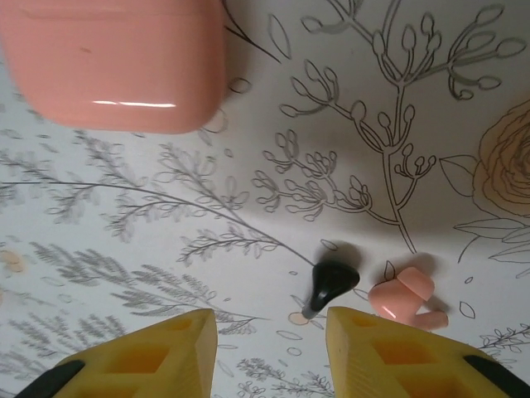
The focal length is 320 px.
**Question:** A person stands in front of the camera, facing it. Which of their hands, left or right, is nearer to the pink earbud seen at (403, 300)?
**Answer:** left

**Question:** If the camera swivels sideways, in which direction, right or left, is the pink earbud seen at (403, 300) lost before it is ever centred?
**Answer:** left

